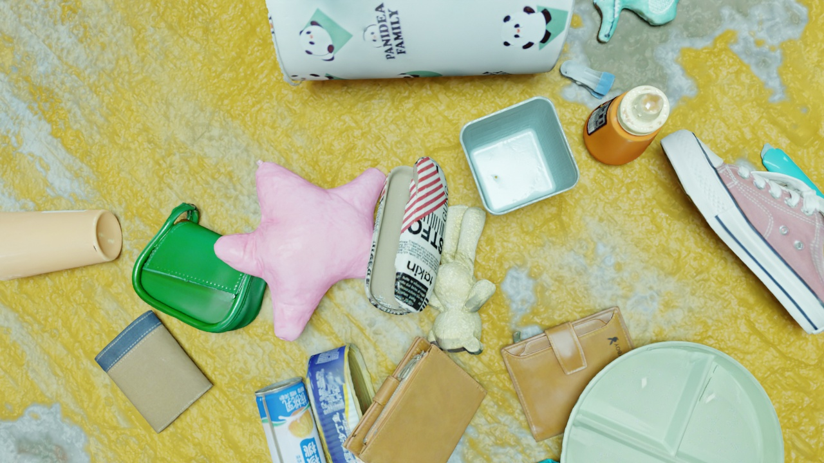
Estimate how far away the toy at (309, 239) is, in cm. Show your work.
Edges: (285, 168), (286, 341)
Physical span ≈ 18.0 cm
Span in the image = √((286 − 285)² + (341 − 168)²) = 173 px
Focal length ≈ 590 px
Distance = focal length × physical span / span in the image = 590 × 18.0 / 173 = 61.4 cm
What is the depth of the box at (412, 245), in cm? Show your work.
Edges: (420, 158), (396, 314)
Physical span ≈ 16.3 cm
Span in the image = √((420 − 396)² + (314 − 158)²) = 158 px
Distance = focal length × physical span / span in the image = 590 × 16.3 / 158 = 60.9 cm
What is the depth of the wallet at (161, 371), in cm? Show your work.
Edges: (119, 333), (185, 410)
Physical span ≈ 11.4 cm
Span in the image = √((185 − 119)² + (410 − 333)²) = 101 px
Distance = focal length × physical span / span in the image = 590 × 11.4 / 101 = 66.6 cm
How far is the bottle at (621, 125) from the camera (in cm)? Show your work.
Edges: (585, 145), (669, 103)
Physical span ≈ 8.8 cm
Span in the image = √((669 − 585)² + (145 − 103)²) = 94 px
Distance = focal length × physical span / span in the image = 590 × 8.8 / 94 = 55.2 cm
